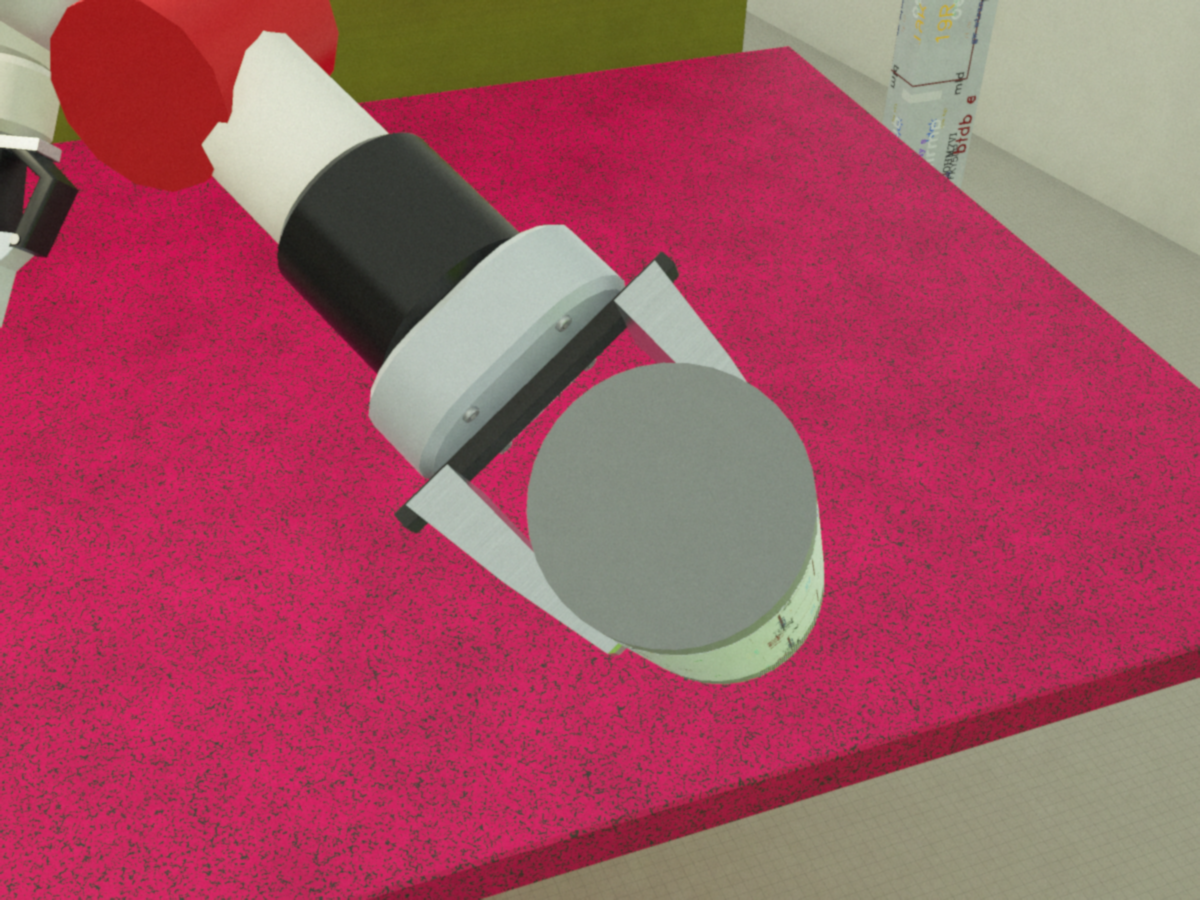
Question: How far is the spot at pixel 986,194 from where the picture was taken (millimetres)? Return JSON.
Answer: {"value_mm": 3127}

Question: Farther one, the spot at pixel 173,140 or the bottle seen at 681,521? Return JSON.
Answer: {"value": "spot at pixel 173,140"}

Question: From this vantage point, how far off is the spot at pixel 1148,273 (millimetres)? Return JSON.
Answer: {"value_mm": 2891}

Question: The spot at pixel 185,51 or the spot at pixel 656,505: which one is farther away from the camera? Return JSON.
Answer: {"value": "spot at pixel 185,51"}

